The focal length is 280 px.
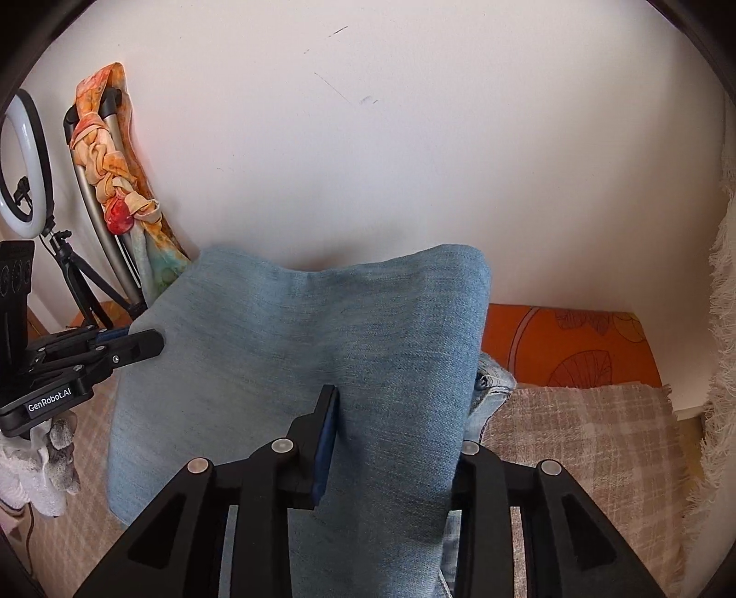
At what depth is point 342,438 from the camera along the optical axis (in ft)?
0.337

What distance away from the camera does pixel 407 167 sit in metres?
0.173

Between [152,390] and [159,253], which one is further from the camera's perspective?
[159,253]

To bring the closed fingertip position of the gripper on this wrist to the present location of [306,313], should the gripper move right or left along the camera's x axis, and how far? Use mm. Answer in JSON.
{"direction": "left", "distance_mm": 46}

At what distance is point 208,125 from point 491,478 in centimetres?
27.5

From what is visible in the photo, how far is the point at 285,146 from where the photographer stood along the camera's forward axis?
0.569ft

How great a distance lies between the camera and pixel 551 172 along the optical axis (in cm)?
14.8

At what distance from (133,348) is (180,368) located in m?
0.037

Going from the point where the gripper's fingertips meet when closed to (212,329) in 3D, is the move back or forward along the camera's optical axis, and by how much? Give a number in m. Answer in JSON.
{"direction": "forward", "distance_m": 0.053}

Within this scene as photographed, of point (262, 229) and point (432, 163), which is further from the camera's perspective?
point (262, 229)

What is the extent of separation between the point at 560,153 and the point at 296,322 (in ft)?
0.720

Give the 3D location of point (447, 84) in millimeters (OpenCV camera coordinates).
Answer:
(46, -142, 124)

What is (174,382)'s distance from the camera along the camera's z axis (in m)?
0.151

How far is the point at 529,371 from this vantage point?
20.5 cm

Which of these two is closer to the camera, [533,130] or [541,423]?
[533,130]

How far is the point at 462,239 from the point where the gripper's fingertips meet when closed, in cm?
14.4

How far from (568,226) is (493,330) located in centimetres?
11.2

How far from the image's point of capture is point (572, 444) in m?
0.146

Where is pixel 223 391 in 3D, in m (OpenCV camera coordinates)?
(-0.094, 0.047, 0.159)

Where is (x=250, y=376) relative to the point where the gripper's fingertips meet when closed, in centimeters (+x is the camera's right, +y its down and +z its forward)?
(-8.0, 0.1, 4.1)

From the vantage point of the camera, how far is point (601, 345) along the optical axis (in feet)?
0.664

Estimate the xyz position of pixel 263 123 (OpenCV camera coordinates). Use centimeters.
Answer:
(-7.8, -14.2, 15.9)

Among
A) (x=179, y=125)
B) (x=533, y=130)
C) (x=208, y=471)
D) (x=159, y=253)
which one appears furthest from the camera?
(x=159, y=253)

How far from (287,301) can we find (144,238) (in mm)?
150

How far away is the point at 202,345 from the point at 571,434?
0.882 feet

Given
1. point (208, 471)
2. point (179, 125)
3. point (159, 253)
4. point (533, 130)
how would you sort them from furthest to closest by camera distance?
point (159, 253) > point (179, 125) > point (533, 130) > point (208, 471)

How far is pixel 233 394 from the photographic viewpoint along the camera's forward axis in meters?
0.160
